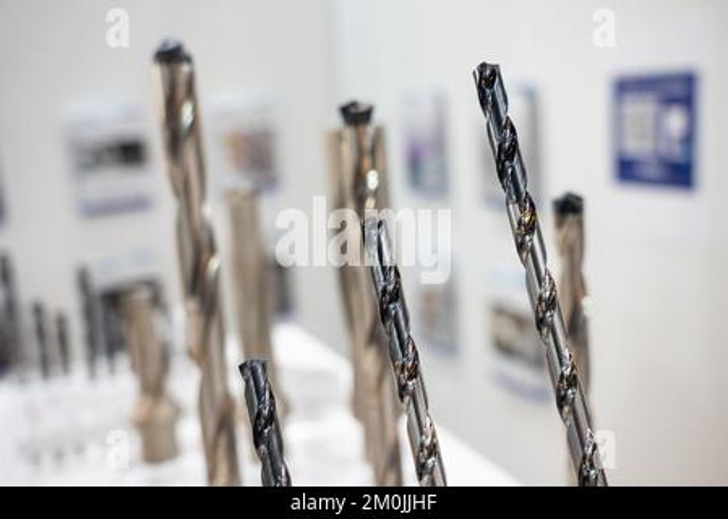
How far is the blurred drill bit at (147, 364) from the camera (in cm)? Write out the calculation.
Edges: (144, 287), (160, 463)
Real size: about 13.7 cm
Size in the image = sqrt((160 - 144)^2 + (463 - 287)^2) = 177 px
Focal length: about 820 px
Depth = focal length * real size / size in the image = 820 * 13.7 / 177 = 63.5 cm
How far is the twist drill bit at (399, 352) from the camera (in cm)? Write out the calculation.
Edges: (371, 218), (434, 486)
Real size: about 10.1 cm
Size in the image = sqrt((434 - 371)^2 + (486 - 218)^2) = 275 px
Depth = focal length * real size / size in the image = 820 * 10.1 / 275 = 30.1 cm
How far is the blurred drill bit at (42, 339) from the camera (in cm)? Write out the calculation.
Edges: (37, 301), (45, 378)
Real size: about 8.1 cm
Size in the image = sqrt((45 - 37)^2 + (378 - 301)^2) = 77 px
Depth = focal length * real size / size in the image = 820 * 8.1 / 77 = 86.3 cm
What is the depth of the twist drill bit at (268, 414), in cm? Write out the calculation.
Edges: (252, 359), (277, 486)
Real size: about 4.7 cm
Size in the image = sqrt((277 - 252)^2 + (486 - 359)^2) = 129 px
Depth = focal length * real size / size in the image = 820 * 4.7 / 129 = 29.9 cm
